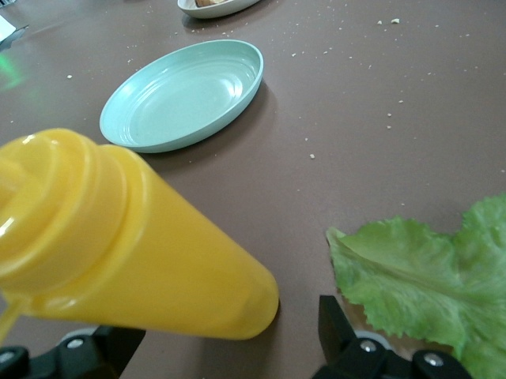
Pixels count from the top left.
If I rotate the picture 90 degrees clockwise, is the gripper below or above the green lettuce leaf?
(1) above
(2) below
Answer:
(1)
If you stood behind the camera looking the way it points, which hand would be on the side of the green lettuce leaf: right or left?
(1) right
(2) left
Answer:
(1)
